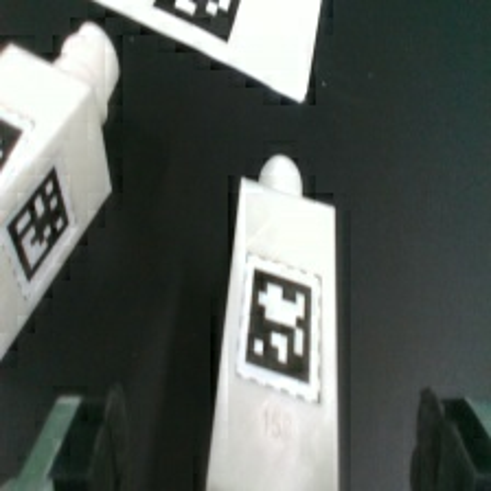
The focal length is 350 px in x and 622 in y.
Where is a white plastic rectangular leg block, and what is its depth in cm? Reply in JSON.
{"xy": [275, 426], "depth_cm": 9.9}
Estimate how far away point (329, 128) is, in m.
0.195
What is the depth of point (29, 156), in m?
0.119
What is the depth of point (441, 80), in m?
0.224
